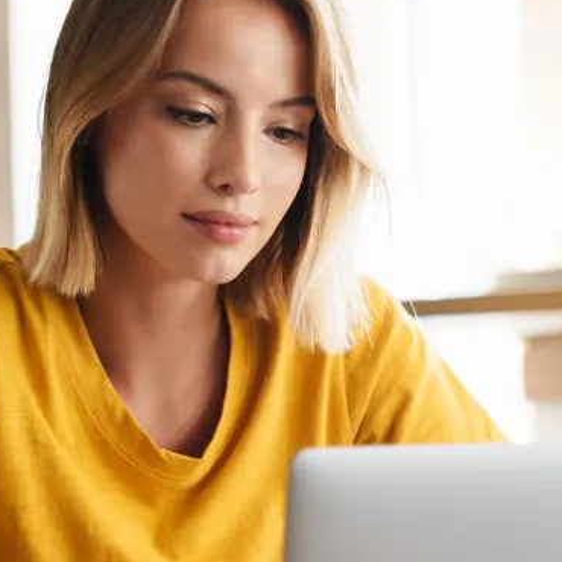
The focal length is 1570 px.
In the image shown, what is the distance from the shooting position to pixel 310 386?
140 cm

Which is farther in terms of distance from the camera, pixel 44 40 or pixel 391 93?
pixel 44 40

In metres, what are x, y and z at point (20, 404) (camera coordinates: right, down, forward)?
(-0.21, 0.10, 1.24)

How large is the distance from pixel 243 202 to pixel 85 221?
15 cm

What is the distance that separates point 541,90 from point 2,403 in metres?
2.38

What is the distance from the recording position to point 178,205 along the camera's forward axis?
1264 mm

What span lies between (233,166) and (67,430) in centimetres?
25

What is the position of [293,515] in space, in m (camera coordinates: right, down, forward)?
(0.01, 0.11, 0.73)

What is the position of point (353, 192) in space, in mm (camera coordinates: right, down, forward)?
(64, -78, 1395)

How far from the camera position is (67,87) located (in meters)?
1.30

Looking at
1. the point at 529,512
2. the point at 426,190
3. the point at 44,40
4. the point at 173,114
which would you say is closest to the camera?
the point at 529,512

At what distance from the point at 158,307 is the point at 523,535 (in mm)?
675

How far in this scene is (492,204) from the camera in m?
3.87

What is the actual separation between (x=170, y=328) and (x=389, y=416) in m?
0.21

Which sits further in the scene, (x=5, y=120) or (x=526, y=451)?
(x=5, y=120)

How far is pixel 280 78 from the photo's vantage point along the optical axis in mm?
1275

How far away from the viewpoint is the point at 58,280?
1.31 metres

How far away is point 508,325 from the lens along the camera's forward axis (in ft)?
10.2

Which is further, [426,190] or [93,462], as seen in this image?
[426,190]

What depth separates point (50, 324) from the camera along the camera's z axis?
1.29 metres

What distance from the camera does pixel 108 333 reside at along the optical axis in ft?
4.44

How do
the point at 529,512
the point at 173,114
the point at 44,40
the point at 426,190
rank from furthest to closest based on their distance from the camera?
the point at 44,40 > the point at 426,190 > the point at 173,114 > the point at 529,512

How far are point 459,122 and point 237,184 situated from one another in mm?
2746
